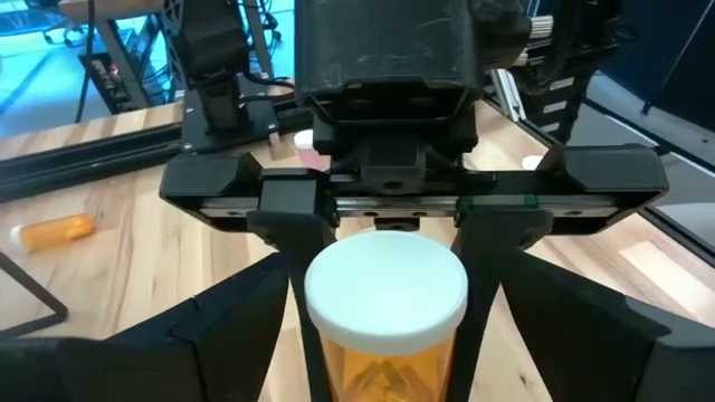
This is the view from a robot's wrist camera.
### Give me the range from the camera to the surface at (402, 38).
Somewhere near 3.5 inches.

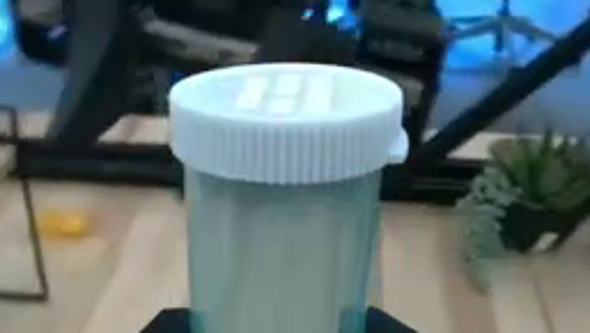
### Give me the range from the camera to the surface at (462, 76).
Somewhere near 131.5 inches.

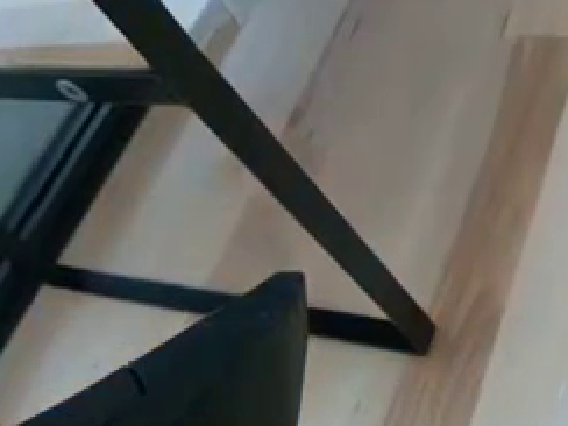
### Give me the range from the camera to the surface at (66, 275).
Somewhere near 14.8 inches.

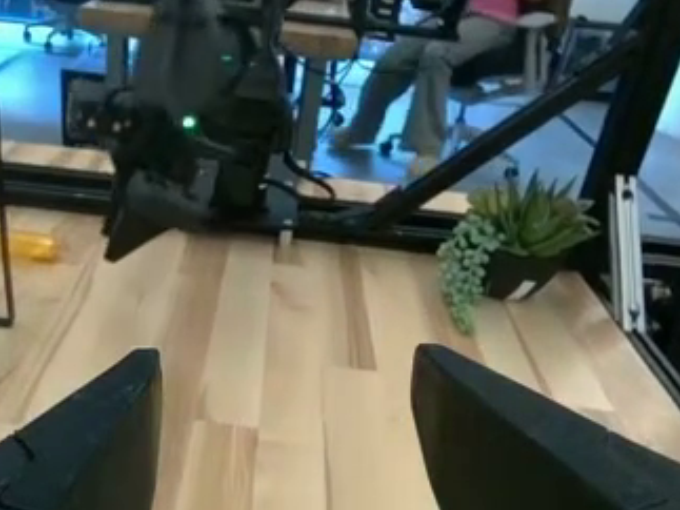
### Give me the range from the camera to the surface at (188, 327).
Somewhere near 21.7 inches.

